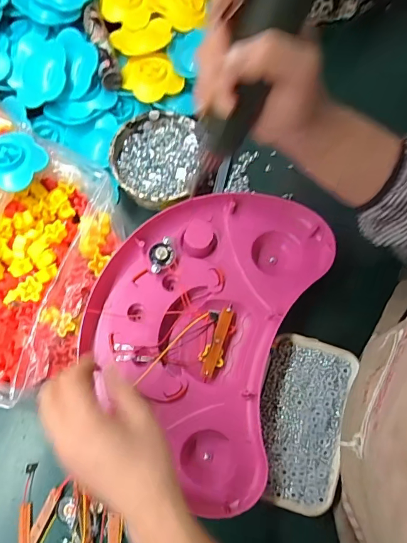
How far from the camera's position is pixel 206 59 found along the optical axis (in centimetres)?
31.8

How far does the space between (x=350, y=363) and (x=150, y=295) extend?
0.232 meters

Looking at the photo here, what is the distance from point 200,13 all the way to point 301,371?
18.89 inches

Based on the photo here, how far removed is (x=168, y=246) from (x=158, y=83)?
0.745 ft

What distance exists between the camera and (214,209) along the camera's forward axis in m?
0.469

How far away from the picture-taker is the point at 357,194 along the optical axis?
0.404 meters

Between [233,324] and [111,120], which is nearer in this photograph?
[233,324]

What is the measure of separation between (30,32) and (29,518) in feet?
1.884

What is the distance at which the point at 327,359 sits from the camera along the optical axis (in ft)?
1.441

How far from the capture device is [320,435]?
15.87 inches

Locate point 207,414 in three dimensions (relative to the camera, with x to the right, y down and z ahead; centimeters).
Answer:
(0.4, 15.0, 39.1)

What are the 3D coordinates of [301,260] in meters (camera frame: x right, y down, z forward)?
(0.110, -0.006, 0.475)

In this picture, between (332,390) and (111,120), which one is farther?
(111,120)

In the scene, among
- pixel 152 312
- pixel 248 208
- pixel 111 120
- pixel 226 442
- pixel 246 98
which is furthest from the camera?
pixel 111 120

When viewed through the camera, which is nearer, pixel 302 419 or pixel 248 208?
pixel 302 419

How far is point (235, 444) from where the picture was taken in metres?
0.380

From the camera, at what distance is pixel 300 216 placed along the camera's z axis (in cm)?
47.3

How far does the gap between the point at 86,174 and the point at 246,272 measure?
214 mm

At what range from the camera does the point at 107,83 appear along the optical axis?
54.4 centimetres

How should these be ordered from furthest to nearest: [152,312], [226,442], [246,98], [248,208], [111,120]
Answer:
[111,120]
[248,208]
[152,312]
[226,442]
[246,98]

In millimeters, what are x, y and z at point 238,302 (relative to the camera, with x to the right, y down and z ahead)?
(37, 38, 441)

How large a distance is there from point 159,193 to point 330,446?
13.40 inches

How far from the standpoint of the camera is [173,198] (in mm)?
479
